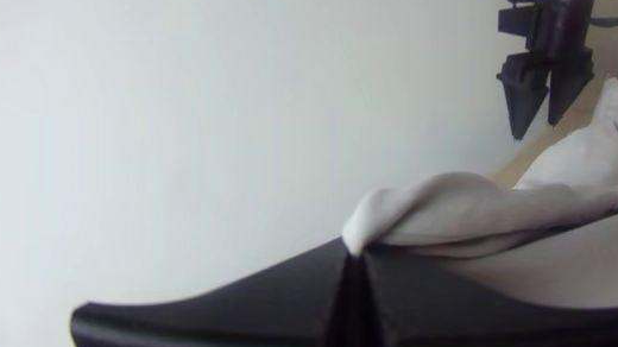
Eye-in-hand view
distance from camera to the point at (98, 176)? 0.604 m
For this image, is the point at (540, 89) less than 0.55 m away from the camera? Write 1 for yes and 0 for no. 1
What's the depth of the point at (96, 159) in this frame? 0.603 m
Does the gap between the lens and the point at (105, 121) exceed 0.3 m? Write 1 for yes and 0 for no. 1
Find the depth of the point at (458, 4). 0.686 m
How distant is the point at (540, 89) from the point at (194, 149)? 0.492 m
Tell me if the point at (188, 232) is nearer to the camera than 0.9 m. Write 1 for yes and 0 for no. 1
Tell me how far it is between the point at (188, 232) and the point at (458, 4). 0.626 m
